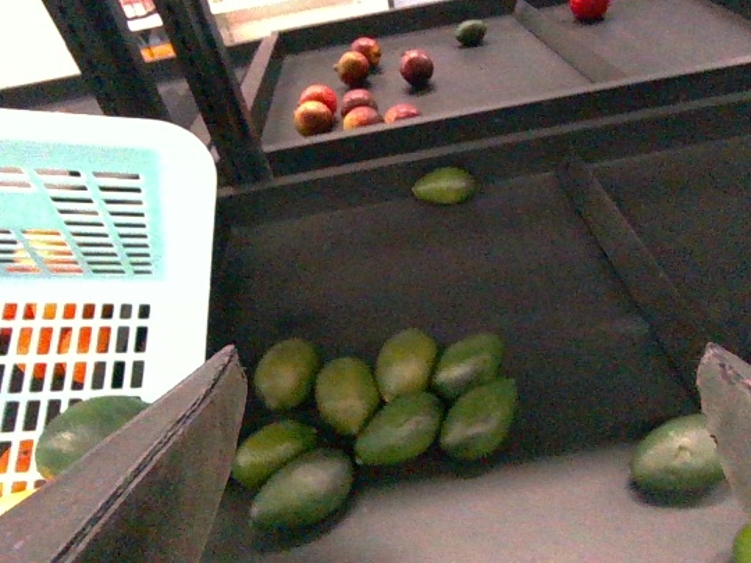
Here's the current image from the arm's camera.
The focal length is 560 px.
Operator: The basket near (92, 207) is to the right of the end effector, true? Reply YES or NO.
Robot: NO
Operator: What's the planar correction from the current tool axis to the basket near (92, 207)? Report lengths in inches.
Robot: 8.8 inches to the left and 3.9 inches down
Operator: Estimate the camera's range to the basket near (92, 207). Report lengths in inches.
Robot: 14.5 inches
